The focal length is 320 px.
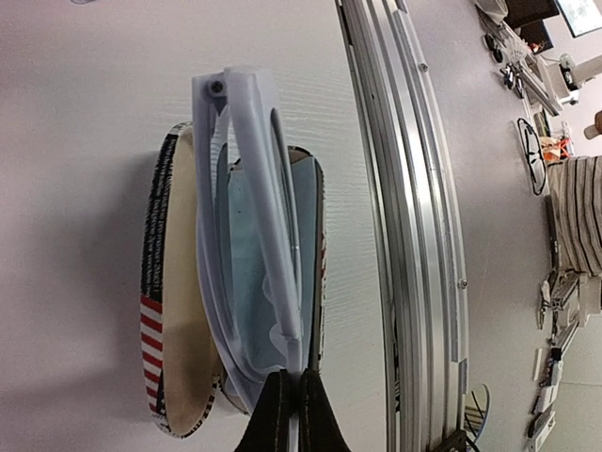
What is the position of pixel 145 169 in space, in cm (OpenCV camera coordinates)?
(-8.7, -3.0, 17.4)

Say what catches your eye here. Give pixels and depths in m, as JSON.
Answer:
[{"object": "case", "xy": [153, 320], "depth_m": 0.121}]

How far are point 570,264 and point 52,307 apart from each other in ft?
3.543

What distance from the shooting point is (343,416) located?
0.734ft

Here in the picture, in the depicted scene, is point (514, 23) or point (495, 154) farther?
point (514, 23)

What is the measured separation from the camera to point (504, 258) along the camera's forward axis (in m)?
0.376

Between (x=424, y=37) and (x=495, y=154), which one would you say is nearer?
(x=424, y=37)

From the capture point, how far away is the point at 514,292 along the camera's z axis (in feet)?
1.281

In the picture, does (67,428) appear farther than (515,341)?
No

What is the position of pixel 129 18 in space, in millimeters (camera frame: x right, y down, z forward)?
(-114, -141, 174)

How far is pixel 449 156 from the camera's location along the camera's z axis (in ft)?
1.044

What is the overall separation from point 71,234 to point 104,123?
68 millimetres

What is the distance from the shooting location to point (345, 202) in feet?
0.815

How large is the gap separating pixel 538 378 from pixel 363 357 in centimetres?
50.7

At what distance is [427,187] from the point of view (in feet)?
0.952

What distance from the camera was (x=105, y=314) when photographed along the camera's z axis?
0.152m

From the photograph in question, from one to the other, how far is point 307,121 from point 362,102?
7.2 centimetres

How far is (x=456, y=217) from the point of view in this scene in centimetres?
31.0
